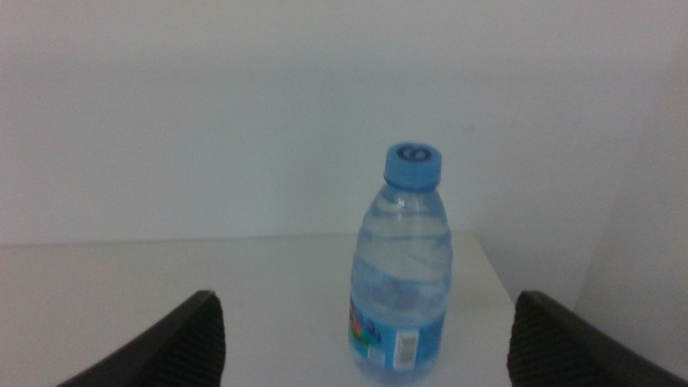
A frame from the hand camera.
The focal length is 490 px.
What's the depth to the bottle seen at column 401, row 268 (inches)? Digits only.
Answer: 11.4
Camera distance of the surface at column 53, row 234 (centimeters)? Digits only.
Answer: 43.8
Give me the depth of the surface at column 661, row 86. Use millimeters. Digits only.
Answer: 433
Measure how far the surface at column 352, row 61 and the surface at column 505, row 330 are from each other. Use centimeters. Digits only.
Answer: 24.8
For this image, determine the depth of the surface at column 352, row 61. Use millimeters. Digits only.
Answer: 393
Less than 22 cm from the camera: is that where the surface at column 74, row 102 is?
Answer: no
